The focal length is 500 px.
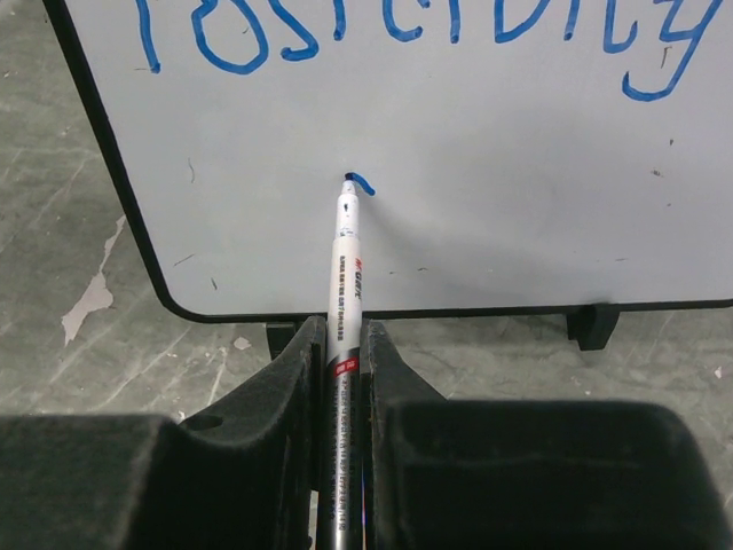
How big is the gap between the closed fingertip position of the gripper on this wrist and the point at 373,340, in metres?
0.03

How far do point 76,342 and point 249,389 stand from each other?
20.4cm

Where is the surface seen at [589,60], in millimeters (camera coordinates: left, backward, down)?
(-72, -160, -70)

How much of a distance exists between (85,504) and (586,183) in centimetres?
20.0

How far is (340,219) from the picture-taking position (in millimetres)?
169

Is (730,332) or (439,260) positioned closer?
(439,260)

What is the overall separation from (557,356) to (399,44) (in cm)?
19.1

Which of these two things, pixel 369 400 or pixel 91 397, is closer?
pixel 369 400

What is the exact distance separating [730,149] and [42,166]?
32.3 cm

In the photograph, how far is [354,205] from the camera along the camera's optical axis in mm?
173

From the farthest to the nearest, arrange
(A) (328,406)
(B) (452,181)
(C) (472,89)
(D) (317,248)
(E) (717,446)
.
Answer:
(E) (717,446)
(D) (317,248)
(B) (452,181)
(C) (472,89)
(A) (328,406)

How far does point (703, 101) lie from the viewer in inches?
6.77

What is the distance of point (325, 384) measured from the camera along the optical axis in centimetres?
12.8

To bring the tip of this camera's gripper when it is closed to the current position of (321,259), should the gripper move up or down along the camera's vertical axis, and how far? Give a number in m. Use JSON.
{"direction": "up", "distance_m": 0.025}

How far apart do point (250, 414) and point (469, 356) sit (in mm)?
202

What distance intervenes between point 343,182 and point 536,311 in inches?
4.90

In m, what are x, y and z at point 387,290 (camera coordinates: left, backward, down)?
(-0.010, -0.233, 0.007)

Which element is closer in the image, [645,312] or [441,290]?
[441,290]

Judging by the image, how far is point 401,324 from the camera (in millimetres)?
269

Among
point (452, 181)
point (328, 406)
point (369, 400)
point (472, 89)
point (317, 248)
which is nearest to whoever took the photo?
point (369, 400)

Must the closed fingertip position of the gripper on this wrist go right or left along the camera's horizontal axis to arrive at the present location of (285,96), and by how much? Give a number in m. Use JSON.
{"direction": "left", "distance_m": 0.022}

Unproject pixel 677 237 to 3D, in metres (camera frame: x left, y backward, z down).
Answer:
(-0.138, -0.218, -0.016)

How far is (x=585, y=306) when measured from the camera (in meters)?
0.25

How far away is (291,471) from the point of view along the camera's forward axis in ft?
0.27

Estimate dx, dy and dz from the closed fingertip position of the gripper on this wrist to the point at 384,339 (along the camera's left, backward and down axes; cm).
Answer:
(-1.0, 2.2, -0.1)

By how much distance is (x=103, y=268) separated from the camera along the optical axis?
0.856ft

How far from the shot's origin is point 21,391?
0.25 meters
